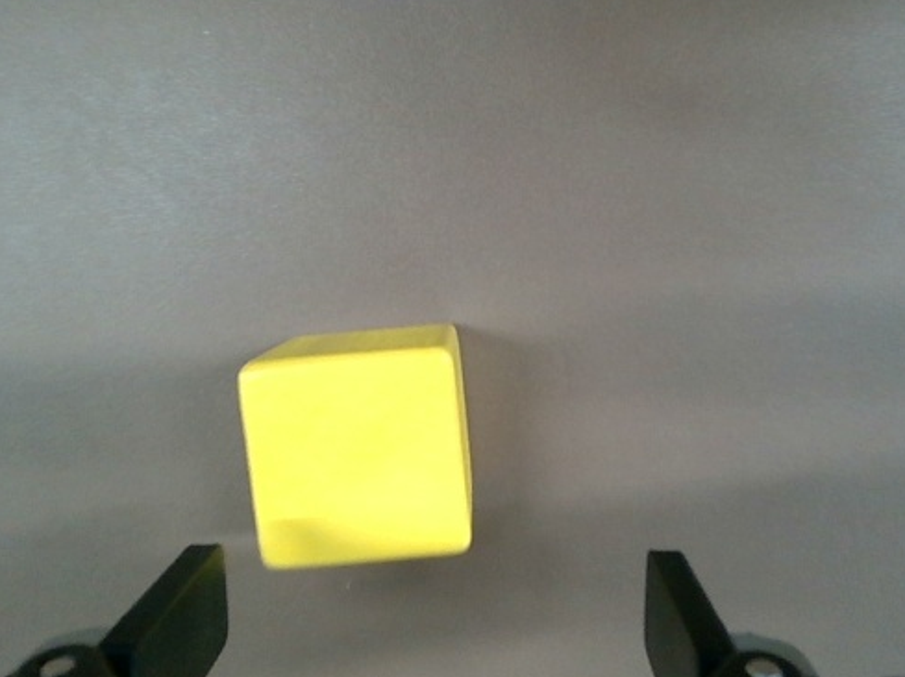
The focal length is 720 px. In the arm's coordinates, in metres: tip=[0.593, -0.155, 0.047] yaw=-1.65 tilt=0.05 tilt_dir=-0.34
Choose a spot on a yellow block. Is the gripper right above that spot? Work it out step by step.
Yellow block: pixel (356, 426)
Going straight down, the gripper lands at: (443, 561)
Gap right in the picture ≈ -0.020 m
Gap up in the picture ≈ 0.033 m
Picture right, in the arm's axes = (cos(yaw), sin(yaw)) = (cos(-1.65), sin(-1.65)) = (-0.079, -0.997)
Picture up, in the arm's axes = (-sin(yaw), cos(yaw)) = (0.997, -0.079)
Move = gap right × picture right + gap up × picture up = -0.020 × (-0.079, -0.997) + 0.033 × (0.997, -0.079) = (0.034, 0.017) m
Goal = tip + move = (0.593, -0.155) + (0.034, 0.017) = (0.627, -0.138) m
Length of the move = √(0.034² + 0.017²) = 0.038 m
Lined up (within 0.02 m)? 0.038 ≥ 0.02, so no
